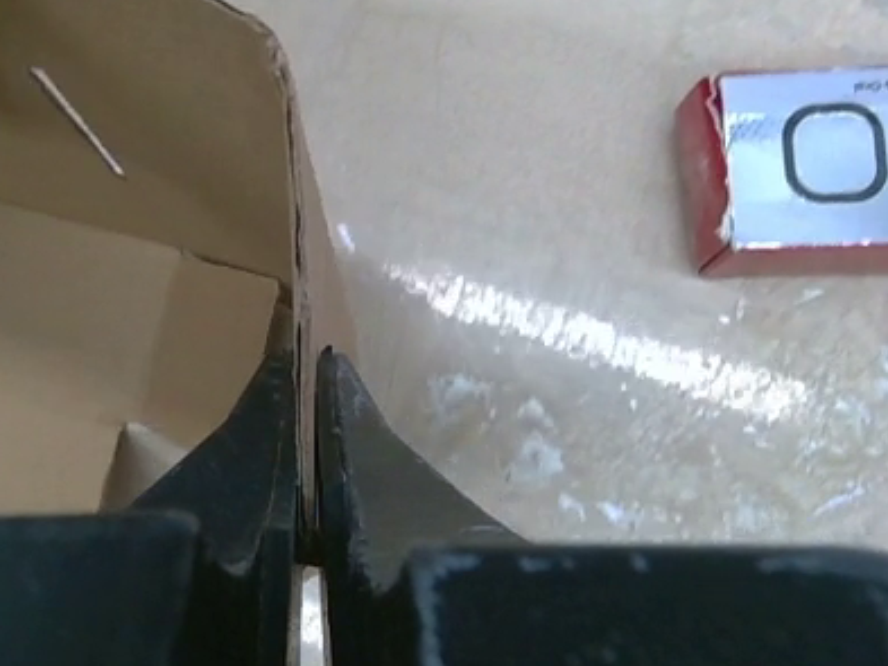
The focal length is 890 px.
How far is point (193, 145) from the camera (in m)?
0.18
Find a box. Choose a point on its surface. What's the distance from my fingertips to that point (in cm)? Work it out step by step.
Where the fingertips would meet: at (310, 366), depth ≈ 14.9 cm
Box: at (880, 168), depth ≈ 21.8 cm
Forward = object depth − fingertip depth = 21.8 − 14.9 = 6.9 cm
Right of the fingertips ≈ 14.1 cm
Down from the fingertips ≈ -4.1 cm
Straight-line distance = √(forward² + right² + down²) = √(6.9² + 14.1² + (-4.1)²) = 16.2 cm
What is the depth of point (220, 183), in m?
0.20
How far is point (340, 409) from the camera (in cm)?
11.2
